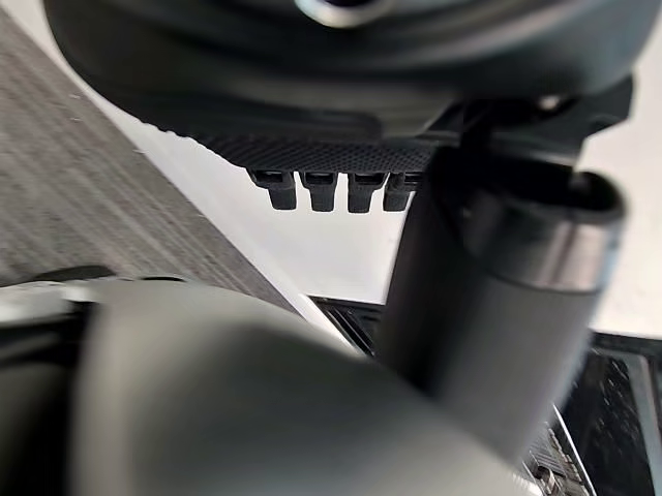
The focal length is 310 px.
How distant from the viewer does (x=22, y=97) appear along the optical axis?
439 mm

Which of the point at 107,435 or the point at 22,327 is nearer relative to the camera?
the point at 107,435

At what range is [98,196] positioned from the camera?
0.507 metres

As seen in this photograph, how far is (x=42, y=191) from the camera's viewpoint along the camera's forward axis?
0.461 m

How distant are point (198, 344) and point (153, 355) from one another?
0.051ft

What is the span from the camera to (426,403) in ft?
0.196

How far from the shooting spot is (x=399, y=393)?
63 mm

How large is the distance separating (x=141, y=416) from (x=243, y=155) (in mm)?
74

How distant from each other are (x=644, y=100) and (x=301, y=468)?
201 millimetres

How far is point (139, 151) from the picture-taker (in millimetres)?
536

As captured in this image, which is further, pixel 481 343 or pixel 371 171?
pixel 371 171

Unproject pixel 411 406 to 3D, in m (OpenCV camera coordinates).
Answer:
(0.012, 0.028, 0.061)

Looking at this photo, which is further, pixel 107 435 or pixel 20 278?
pixel 20 278

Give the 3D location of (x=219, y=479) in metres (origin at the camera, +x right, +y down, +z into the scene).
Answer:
(-0.027, 0.045, 0.064)

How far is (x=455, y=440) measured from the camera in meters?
0.057

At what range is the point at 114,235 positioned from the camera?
528 mm

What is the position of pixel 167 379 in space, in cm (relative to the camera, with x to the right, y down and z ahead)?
(-5.3, 3.4, 9.0)

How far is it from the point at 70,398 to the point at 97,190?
0.552 metres

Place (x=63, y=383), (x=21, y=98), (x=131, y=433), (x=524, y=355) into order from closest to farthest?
(x=524, y=355) → (x=131, y=433) → (x=63, y=383) → (x=21, y=98)

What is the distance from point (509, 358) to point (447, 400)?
1.4 centimetres

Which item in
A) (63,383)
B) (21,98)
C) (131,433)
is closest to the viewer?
(131,433)

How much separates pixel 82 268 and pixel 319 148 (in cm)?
61.7

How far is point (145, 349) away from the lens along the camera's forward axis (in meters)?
0.097
